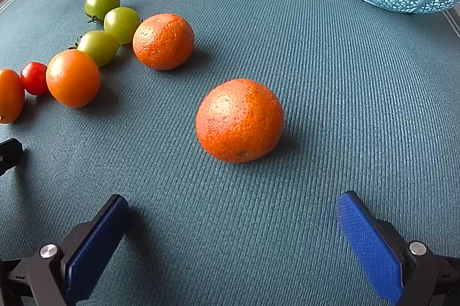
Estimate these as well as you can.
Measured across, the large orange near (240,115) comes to 4 centimeters.
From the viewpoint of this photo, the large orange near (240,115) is 10 centimeters away.
